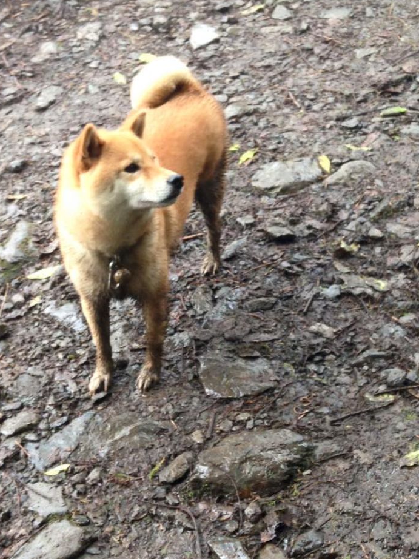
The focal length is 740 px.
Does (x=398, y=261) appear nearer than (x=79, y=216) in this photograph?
No

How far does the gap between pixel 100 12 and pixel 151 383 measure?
5088 mm

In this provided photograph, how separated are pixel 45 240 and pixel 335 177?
2.10m

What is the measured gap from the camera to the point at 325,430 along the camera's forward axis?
3569 millimetres

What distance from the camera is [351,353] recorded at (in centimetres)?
402

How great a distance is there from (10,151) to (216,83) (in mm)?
1922

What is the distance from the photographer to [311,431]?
3.57m

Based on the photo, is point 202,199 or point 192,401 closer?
point 192,401

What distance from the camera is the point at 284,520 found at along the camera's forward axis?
10.3 feet

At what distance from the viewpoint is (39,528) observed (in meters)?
3.18

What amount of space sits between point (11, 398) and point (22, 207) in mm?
1901

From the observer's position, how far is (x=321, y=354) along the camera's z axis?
13.3 feet

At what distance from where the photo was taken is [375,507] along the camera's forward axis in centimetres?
315

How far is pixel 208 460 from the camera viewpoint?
339 centimetres

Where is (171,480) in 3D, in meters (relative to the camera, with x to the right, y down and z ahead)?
(-0.17, 0.91, 3.35)

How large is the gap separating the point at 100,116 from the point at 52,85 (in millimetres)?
797

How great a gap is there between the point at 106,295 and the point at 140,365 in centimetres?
60

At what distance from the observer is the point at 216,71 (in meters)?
6.75

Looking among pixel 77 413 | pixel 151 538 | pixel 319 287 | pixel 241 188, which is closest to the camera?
pixel 151 538

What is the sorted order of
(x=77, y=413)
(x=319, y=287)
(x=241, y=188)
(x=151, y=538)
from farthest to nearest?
1. (x=241, y=188)
2. (x=319, y=287)
3. (x=77, y=413)
4. (x=151, y=538)

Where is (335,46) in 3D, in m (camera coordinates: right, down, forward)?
(1.16, -2.16, 6.85)

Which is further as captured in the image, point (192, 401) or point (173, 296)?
point (173, 296)

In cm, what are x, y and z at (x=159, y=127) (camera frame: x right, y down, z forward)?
(-28, -84, 408)
